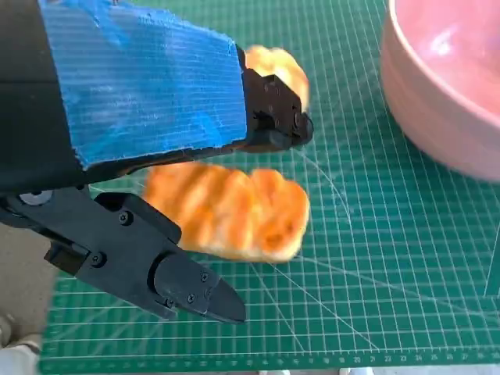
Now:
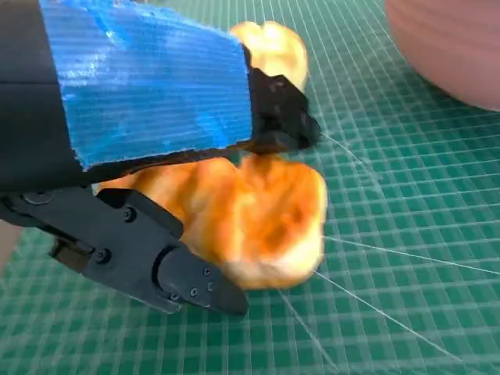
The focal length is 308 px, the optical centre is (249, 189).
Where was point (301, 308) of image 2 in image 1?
[286, 312]
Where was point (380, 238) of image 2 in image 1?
[343, 262]
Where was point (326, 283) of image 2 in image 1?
[304, 295]
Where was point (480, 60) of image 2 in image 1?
[440, 146]
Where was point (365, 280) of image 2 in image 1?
[331, 294]
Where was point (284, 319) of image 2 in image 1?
[274, 320]
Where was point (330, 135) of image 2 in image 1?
[319, 165]
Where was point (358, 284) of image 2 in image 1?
[325, 297]
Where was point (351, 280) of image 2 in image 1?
[320, 294]
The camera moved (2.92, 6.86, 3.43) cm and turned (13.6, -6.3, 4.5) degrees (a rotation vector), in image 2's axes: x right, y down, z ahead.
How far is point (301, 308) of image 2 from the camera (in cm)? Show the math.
In image 1: (286, 312)
Lens distortion: small
Corrected for the turn = (286, 312) rotated by (-13.6, 6.3, -4.5) degrees = (343, 406)
Shift in y = 406 − 308 = 98 px
Pixels from centre = 406 − 189 = 217 px
Depth = (focal length × move down − pixels from centre × move ahead) ÷ shift = (308 × 6.86 − 217 × 3.43) ÷ 98 = (2112.88 − 744.31) ÷ 98 = 1368.57 ÷ 98 = 14.0 cm
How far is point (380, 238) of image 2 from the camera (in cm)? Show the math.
In image 1: (343, 262)
Lens distortion: small
Corrected for the turn = (343, 262) rotated by (-13.6, 6.3, -4.5) degrees = (402, 340)
Shift in y = 340 − 238 = 102 px
Pixels from centre = 340 − 189 = 151 px
Depth = (focal length × move down − pixels from centre × move ahead) ÷ shift = (308 × 6.86 − 151 × 3.43) ÷ 102 = (2112.88 − 517.93) ÷ 102 = 1594.95 ÷ 102 = 15.6 cm
